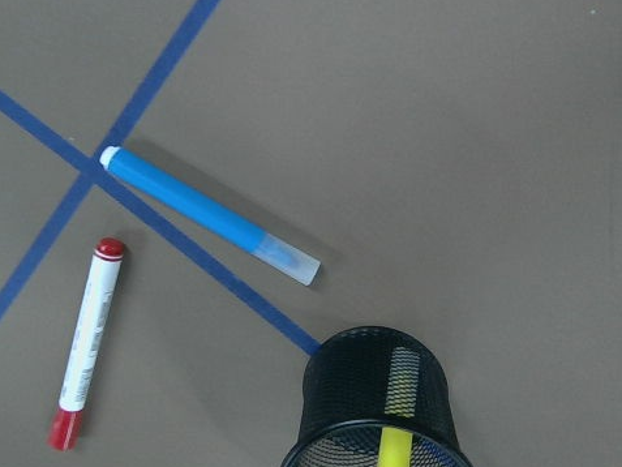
[request] Verify: the point at <254, 168> has smaller depth from the camera than the point at <451, 446>. Answer yes or no.
[reply] no
[request] I need the actual distance from the point at <533, 435> to the point at <254, 168>, not the on-screen one. Tell me briefly.
[reply] Around 0.218 m, point to point.
[request] Estimate the camera's range to the point at <237, 291>. Tell me briefly.
[reply] The camera is 0.349 m from the point at <237, 291>.
[request] How far is the point at <554, 193> from where the picture was taken? Tell me briefly.
[reply] The depth is 0.317 m.
[request] what depth is the point at <207, 414> at
Tell me briefly.
[reply] Approximately 0.374 m.
[request] How far away from the viewer does the point at <533, 435> sit? Tell me briefly.
[reply] I'd estimate 0.357 m.
[request] At what distance from the camera does the point at <140, 124> appear? Tell me briefly.
[reply] Maybe 0.326 m.
